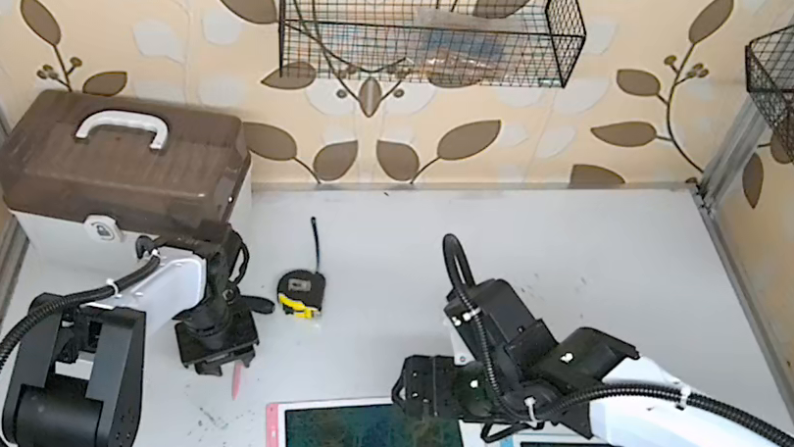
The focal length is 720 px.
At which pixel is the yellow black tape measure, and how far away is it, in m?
(301, 294), 1.071 m
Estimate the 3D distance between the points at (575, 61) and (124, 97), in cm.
66.5
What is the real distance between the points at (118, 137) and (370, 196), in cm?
43.9
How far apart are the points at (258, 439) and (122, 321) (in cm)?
42.7
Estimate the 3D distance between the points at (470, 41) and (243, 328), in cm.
47.5
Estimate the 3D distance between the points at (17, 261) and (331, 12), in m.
0.634
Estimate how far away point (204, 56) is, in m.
1.049
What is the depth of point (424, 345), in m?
1.043
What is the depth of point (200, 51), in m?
1.049
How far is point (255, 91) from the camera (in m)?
1.117
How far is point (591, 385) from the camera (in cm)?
57.1
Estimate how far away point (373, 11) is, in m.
0.976
